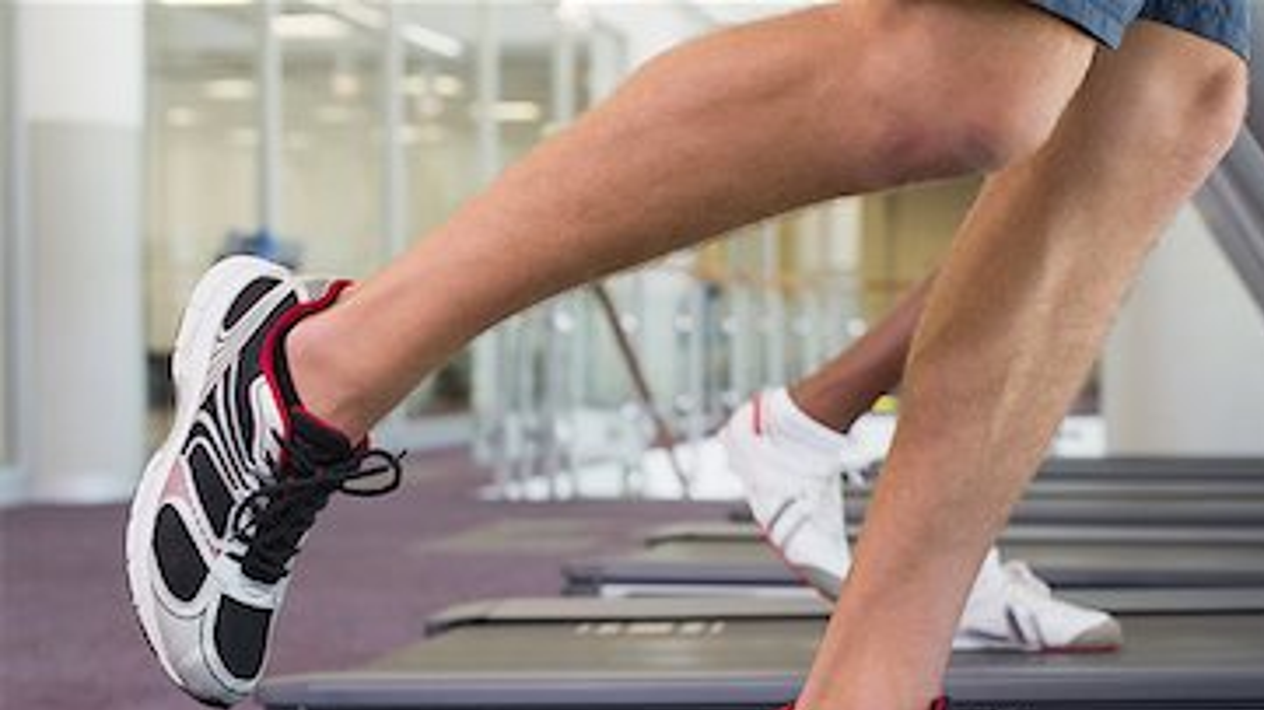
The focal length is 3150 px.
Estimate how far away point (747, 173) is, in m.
1.810
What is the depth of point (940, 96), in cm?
175.9
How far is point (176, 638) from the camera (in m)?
2.077
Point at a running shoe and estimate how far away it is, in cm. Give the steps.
Location: (236, 480)
Opposite edges: (201, 697), (271, 264)
Size in the image = sqrt((271 - 201)**2 + (697 - 264)**2) = 439 px
Physical size ~ 29.0 cm
Distance from the camera = focal length * physical size / size in the image = 3150 * 29.0 / 439 = 208.1 cm
